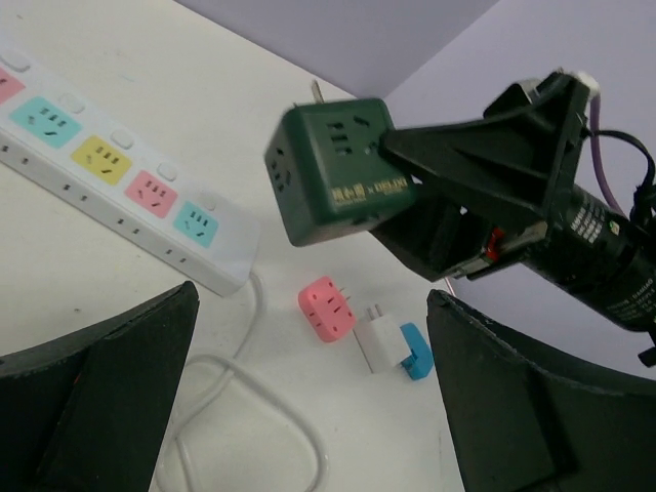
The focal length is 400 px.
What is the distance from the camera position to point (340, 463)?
36.6 cm

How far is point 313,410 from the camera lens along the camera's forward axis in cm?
37.2

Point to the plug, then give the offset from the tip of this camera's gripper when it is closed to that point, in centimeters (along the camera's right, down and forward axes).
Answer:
(333, 169), offset (0.9, -5.3, 2.9)

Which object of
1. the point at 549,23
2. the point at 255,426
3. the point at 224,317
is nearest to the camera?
the point at 255,426

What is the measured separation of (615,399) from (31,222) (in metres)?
0.326

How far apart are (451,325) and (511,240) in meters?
0.114

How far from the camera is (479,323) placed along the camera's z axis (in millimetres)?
106

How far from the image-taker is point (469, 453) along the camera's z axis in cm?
10.4

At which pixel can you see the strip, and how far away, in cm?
(113,174), 30.0 cm

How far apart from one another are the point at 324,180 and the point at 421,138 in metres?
0.054

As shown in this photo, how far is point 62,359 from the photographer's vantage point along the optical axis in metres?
0.079

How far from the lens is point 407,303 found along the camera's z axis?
59.2cm

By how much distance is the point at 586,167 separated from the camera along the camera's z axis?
2.159 ft

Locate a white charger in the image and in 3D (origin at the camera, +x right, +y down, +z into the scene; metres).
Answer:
(381, 345), at (0.062, 0.109, 0.450)

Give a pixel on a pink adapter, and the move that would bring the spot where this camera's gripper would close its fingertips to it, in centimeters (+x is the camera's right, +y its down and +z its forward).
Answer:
(328, 308), offset (0.8, 4.6, 28.3)

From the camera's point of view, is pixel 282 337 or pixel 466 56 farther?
pixel 466 56

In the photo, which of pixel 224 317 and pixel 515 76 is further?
pixel 515 76

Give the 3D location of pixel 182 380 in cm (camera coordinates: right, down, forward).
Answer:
(-10.6, 9.8, 29.6)

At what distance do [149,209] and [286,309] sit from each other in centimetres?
16.7

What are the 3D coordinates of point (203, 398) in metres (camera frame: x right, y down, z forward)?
(-0.093, 0.112, 0.300)

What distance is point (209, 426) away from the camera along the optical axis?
295mm
